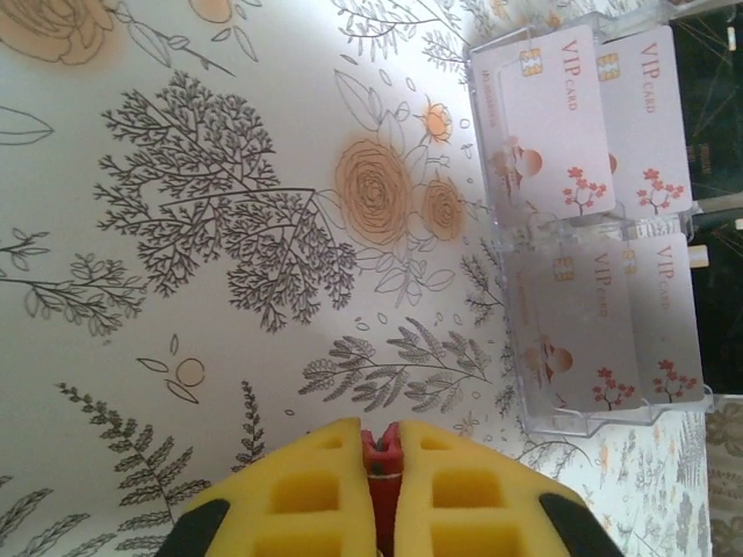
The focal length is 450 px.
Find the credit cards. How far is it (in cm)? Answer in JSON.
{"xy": [546, 127], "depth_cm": 21.4}
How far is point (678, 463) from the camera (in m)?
0.46
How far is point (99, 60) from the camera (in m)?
0.10
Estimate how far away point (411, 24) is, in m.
0.19
